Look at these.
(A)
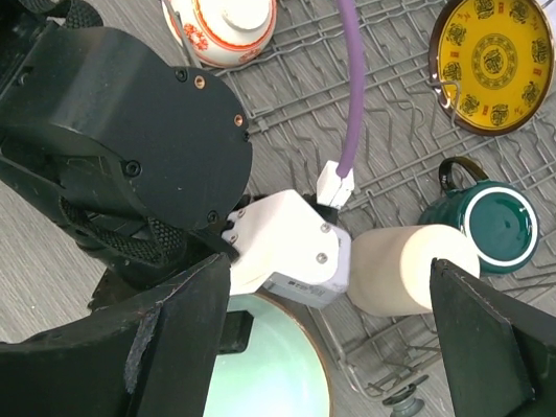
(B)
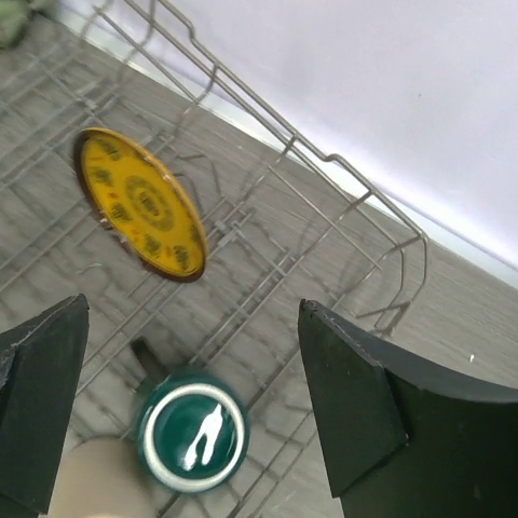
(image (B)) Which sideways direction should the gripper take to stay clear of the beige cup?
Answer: Right.
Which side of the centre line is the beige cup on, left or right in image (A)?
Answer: Right.
